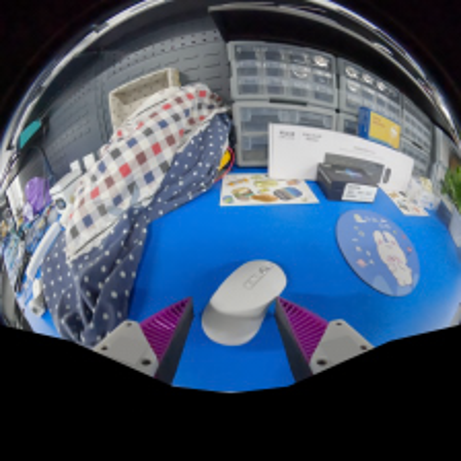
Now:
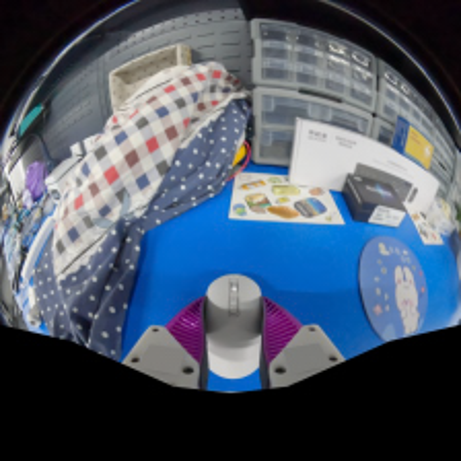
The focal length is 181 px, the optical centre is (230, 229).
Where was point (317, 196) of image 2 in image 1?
[294, 185]
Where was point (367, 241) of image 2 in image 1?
[342, 214]
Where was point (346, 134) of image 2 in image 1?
[311, 130]
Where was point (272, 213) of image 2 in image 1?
[255, 199]
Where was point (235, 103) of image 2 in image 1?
[219, 117]
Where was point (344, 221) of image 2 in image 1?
[319, 201]
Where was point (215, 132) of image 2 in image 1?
[204, 140]
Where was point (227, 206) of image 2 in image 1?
[217, 198]
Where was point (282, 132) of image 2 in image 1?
[260, 138]
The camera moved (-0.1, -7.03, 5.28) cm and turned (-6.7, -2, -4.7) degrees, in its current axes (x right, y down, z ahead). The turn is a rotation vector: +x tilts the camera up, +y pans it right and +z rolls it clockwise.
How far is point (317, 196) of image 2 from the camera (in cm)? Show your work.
In image 1: (294, 185)
Lens distortion: too large to triangulate
Estimated depth ≈ 33.0 cm
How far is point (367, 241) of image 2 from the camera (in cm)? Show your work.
In image 1: (342, 214)
Lens distortion: too large to triangulate
Estimated depth ≈ 25.1 cm
